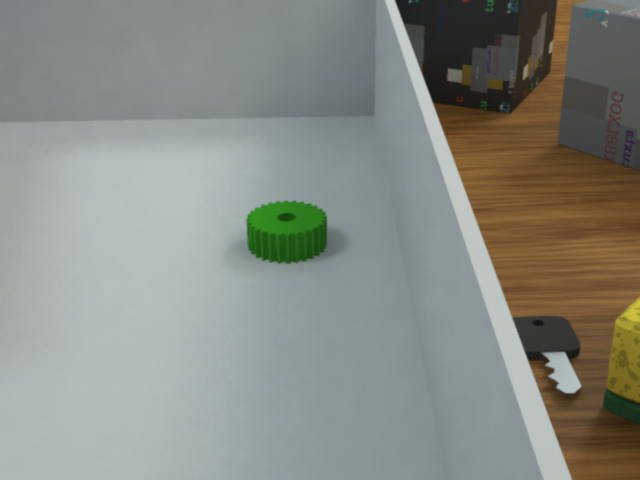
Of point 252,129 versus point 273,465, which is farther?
point 252,129

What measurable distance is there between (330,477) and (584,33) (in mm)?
268

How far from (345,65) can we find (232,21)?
0.060 m

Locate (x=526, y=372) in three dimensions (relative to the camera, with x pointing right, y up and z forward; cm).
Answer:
(3.6, -2.3, 16.4)

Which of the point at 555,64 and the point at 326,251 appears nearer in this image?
the point at 326,251

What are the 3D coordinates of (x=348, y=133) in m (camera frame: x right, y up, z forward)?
(0.014, 0.053, 0.471)

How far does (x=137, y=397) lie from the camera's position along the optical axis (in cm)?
27.9

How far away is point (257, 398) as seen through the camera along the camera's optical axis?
0.278 m

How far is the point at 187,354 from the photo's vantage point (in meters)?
0.299

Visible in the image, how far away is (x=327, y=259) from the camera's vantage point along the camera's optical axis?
354mm

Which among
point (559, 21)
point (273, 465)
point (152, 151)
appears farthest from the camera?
point (559, 21)

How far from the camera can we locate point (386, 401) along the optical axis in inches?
10.85

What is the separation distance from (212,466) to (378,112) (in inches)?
9.94

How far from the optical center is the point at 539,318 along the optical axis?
1.031 feet

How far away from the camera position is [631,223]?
0.384 m

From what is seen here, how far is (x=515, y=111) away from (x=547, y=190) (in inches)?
4.05

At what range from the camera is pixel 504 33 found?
1.592 feet

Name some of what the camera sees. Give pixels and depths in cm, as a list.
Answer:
- key (552, 350): 29.7 cm
